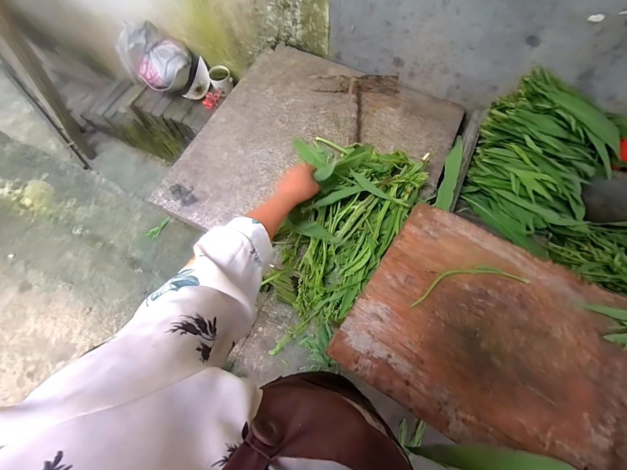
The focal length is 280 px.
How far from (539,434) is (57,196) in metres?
2.189

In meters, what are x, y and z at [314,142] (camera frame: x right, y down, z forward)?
(0.002, -0.238, 0.718)

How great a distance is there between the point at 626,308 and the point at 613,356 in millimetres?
99

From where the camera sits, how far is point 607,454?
43.5 cm

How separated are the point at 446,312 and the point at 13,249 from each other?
1.974 meters

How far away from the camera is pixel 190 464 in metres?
0.154

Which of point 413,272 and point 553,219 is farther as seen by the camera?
point 553,219

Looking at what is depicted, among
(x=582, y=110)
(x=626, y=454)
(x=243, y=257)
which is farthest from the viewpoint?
(x=582, y=110)

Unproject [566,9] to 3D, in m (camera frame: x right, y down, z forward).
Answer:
(0.463, -0.413, 0.511)

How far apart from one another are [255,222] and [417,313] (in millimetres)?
341

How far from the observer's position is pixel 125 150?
5.385ft

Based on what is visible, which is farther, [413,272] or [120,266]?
[120,266]

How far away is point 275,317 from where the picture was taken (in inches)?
50.67

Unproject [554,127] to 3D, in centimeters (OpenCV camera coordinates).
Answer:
(51.3, -23.0, 59.7)

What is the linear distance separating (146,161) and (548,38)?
5.711ft

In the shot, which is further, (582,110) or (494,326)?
(582,110)

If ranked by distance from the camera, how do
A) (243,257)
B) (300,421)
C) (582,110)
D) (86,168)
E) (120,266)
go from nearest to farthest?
1. (300,421)
2. (243,257)
3. (582,110)
4. (120,266)
5. (86,168)

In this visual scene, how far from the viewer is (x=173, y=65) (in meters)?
1.019

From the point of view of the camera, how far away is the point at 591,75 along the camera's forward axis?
0.584 meters

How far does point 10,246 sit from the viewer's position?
1.407 m

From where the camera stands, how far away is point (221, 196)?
2.174 ft

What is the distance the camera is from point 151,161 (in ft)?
5.202

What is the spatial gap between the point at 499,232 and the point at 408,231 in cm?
26.3
